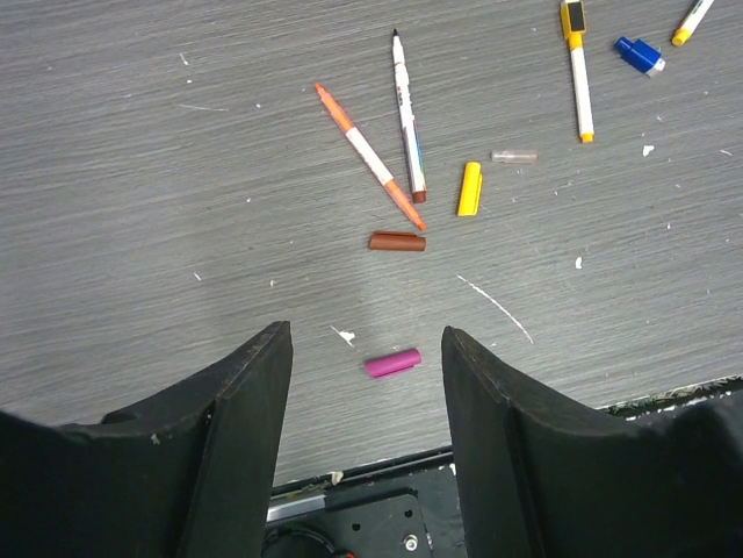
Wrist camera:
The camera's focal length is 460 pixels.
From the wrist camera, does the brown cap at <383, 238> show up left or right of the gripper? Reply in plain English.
From the hand's current position, the brown cap at <383, 238> is to the right.

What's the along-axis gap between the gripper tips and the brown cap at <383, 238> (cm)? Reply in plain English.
Looking down the gripper's axis, the fingertips are behind the brown cap at <383, 238> by 15.7 centimetres.

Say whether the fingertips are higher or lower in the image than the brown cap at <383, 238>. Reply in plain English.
In the image, the fingertips appear lower than the brown cap at <383, 238>.

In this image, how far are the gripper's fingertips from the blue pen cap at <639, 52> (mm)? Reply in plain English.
The distance separating the blue pen cap at <639, 52> from the fingertips is 345 millimetres.

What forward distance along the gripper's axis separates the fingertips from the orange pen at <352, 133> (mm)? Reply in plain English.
In the pointing direction, the distance still to close between the jaws and the orange pen at <352, 133> is 221 millimetres.

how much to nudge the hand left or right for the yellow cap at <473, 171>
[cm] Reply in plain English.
The left/right gap between the gripper fingers and the yellow cap at <473, 171> measures 7.8 centimetres to the right.

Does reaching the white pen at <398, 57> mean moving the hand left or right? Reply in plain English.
Compared with the jaws, the white pen at <398, 57> is off to the right.

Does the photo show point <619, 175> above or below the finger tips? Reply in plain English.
Point <619, 175> appears above the finger tips in the photo.

